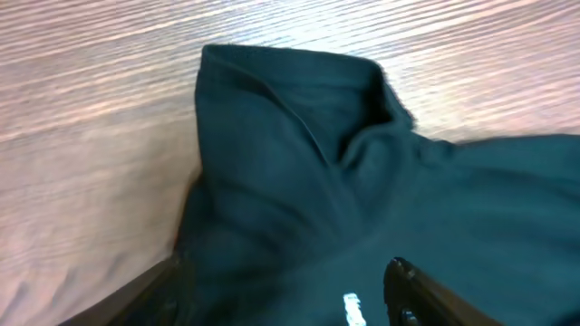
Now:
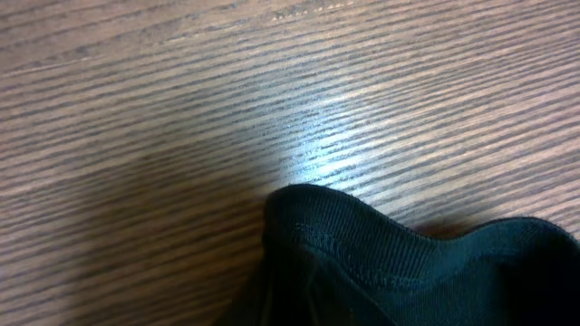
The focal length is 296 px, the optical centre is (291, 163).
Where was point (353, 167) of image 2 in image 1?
[287, 36]
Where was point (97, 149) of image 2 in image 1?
[151, 19]
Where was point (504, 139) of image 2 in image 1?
[375, 25]
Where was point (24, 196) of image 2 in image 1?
[117, 41]
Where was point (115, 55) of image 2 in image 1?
out of view
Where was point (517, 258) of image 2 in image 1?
[372, 88]
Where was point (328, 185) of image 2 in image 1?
[273, 45]
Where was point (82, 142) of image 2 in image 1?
[143, 14]
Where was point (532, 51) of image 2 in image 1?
out of view
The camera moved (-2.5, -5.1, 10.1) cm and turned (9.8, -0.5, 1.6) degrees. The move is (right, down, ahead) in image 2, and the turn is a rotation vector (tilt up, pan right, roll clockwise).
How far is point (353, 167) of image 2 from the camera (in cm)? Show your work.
Same point in image 1: (287, 36)
Lens distortion: small
Without the rotation = (287, 36) rotated by (-9.8, 0.5, -1.6) degrees = (287, 92)
Disparity in y = 92 − 167 = -75 px
Pixels from centre = 92 − 163 = -71 px
Depth = (focal length × move down − pixels from centre × move ahead) / disparity = (296 × (-5.1) − (-71) × 10.1) / (-75) = (-1509.6 − (-717.1)) / (-75) = -792.5 / (-75) = 10.6 cm
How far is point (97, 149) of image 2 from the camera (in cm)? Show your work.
Same point in image 1: (151, 19)
Lens distortion: small
Without the rotation = (151, 19) rotated by (-9.8, 0.5, -1.6) degrees = (160, 81)
Disparity in y = 81 − 149 = -68 px
Pixels from centre = 81 − 163 = -82 px
Depth = (focal length × move down − pixels from centre × move ahead) / disparity = (296 × (-5.1) − (-82) × 10.1) / (-68) = (-1509.6 − (-828.2)) / (-68) = -681.4 / (-68) = 10.0 cm
